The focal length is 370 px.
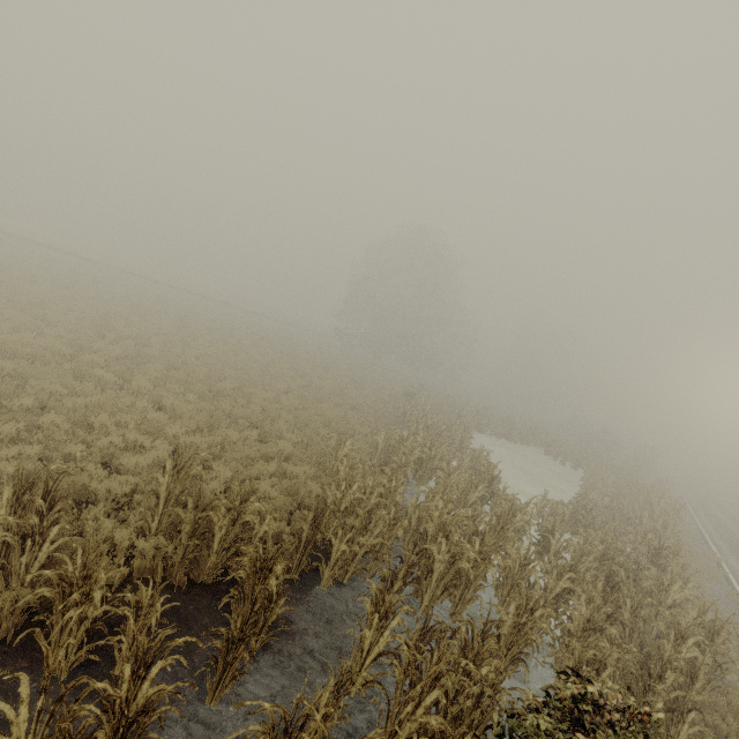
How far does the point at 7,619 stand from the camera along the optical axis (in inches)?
172

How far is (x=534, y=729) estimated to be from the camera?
166 inches

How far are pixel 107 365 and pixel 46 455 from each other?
18.1 ft

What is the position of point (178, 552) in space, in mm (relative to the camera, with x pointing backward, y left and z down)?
(-5910, 3057, 2927)

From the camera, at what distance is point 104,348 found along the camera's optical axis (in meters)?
15.0

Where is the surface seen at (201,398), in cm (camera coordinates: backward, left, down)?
(-1340, 609, 107)

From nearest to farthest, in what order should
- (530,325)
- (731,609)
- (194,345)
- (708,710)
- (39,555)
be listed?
(39,555) < (708,710) < (731,609) < (194,345) < (530,325)

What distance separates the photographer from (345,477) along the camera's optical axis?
8.50 m

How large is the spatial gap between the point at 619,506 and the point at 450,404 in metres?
15.1

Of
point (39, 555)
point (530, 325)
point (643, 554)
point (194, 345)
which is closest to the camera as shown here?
point (39, 555)

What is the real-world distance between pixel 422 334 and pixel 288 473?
3463 cm

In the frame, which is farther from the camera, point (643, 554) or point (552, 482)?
point (552, 482)

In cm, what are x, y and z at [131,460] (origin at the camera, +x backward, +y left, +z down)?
(-772, 498, 189)

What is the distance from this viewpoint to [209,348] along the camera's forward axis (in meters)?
22.4

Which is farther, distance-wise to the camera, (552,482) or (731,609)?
(552,482)

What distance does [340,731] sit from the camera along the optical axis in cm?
482

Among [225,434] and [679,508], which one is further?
[679,508]

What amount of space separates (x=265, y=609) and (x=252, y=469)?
4672mm
